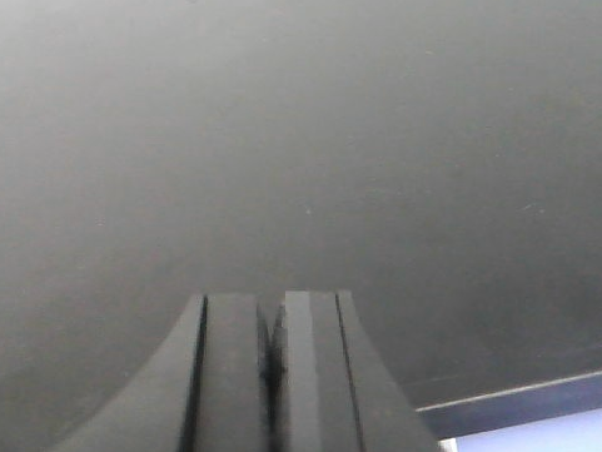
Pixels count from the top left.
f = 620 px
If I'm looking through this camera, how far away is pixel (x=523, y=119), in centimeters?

33.0 cm

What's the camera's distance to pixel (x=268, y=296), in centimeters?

27.8 cm

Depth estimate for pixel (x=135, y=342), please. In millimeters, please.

276 mm

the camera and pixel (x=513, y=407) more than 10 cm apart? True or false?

true

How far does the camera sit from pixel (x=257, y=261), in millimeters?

296 mm

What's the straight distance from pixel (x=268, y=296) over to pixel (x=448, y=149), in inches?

4.9 in

